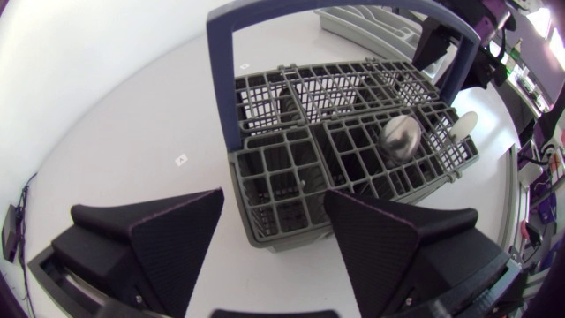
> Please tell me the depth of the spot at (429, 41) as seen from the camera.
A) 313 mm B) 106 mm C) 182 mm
C) 182 mm
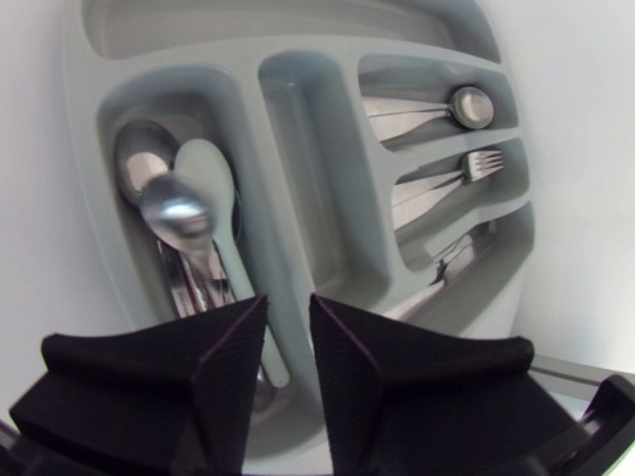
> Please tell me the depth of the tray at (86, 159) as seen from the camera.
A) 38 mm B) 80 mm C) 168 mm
B) 80 mm
